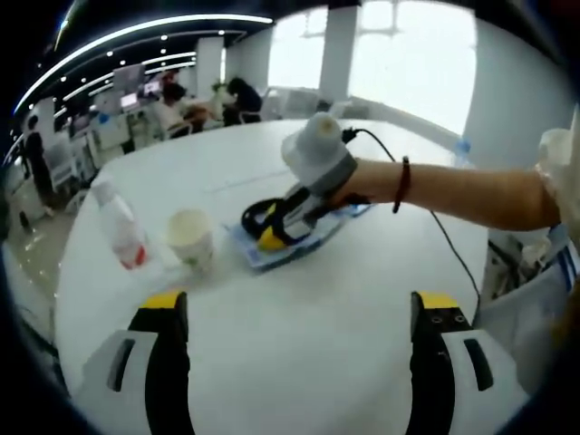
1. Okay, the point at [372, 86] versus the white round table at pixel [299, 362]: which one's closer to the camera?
The white round table at pixel [299, 362].
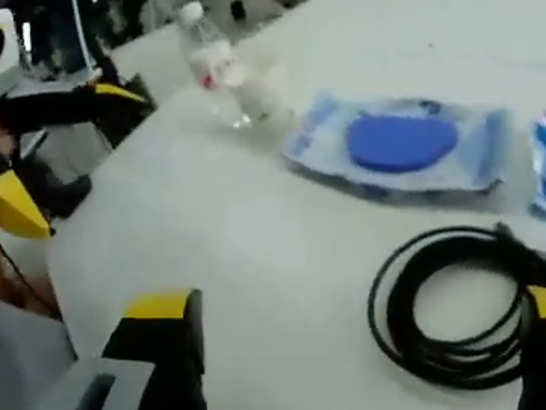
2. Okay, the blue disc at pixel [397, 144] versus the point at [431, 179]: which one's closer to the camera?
The point at [431, 179].
